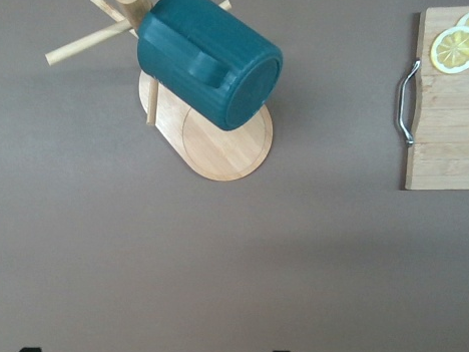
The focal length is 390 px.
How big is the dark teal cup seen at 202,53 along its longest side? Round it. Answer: 12 centimeters, roughly.
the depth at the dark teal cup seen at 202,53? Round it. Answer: Roughly 27 centimeters.
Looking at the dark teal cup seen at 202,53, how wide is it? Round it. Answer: It's about 7 centimeters across.
